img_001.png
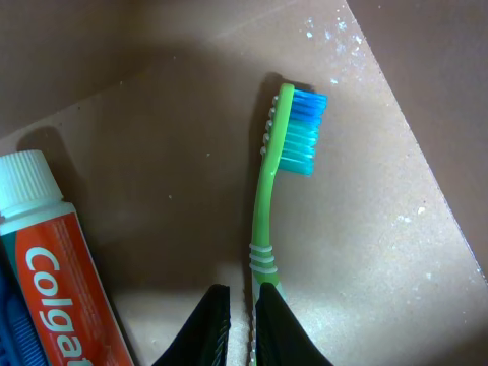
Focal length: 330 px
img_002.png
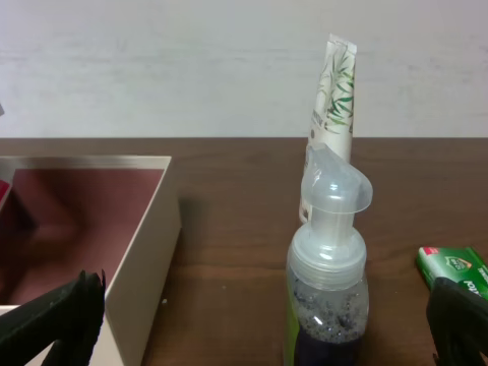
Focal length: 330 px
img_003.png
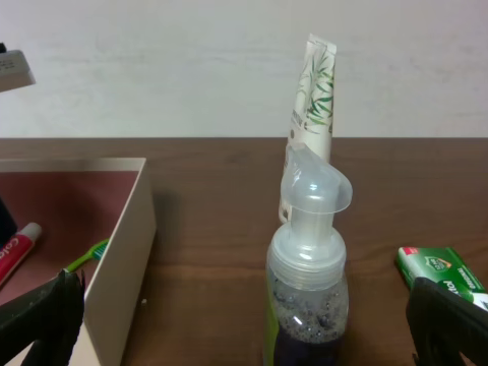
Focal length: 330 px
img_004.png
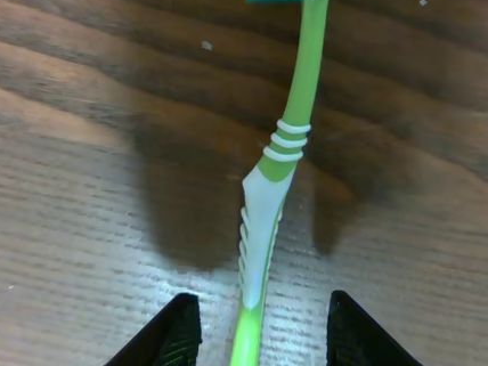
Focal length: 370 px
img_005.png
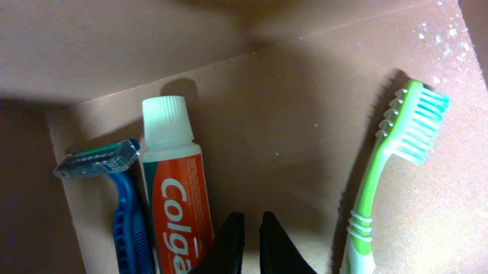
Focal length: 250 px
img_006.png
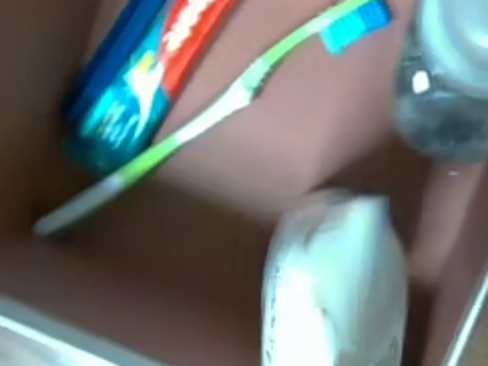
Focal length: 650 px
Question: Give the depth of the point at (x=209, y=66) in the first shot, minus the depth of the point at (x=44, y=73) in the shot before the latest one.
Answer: 4.8 cm

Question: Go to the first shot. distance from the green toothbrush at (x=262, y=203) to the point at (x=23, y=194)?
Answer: 7.6 cm

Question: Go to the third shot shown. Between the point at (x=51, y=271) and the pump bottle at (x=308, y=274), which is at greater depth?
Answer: the point at (x=51, y=271)

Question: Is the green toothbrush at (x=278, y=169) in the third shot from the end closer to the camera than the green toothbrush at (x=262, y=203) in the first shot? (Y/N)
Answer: Y

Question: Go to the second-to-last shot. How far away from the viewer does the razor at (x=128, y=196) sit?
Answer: 10.1 cm

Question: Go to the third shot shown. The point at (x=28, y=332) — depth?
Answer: 7.3 cm

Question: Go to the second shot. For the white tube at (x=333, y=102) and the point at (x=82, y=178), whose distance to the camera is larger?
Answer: the point at (x=82, y=178)

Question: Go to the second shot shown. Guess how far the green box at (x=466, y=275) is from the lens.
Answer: 27.7 cm

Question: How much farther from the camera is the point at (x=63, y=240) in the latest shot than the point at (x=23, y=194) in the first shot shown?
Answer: 22.0 cm

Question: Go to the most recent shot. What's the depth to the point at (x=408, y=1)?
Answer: 27.2 cm

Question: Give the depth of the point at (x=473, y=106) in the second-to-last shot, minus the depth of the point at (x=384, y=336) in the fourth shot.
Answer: 3.6 cm

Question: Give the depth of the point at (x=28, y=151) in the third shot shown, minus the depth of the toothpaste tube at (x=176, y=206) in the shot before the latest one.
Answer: 47.8 cm

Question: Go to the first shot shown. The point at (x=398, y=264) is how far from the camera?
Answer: 12.8 cm

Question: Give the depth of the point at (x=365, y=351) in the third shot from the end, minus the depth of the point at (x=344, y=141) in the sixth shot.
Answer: -22.3 cm

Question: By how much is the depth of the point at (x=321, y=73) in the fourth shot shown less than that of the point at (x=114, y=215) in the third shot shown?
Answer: 28.8 cm

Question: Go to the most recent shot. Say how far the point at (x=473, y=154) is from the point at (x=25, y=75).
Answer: 18.1 cm

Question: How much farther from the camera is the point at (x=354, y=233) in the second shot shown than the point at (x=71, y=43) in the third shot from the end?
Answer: 7.8 cm

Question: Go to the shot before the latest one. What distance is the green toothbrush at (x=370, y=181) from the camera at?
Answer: 9.8 cm

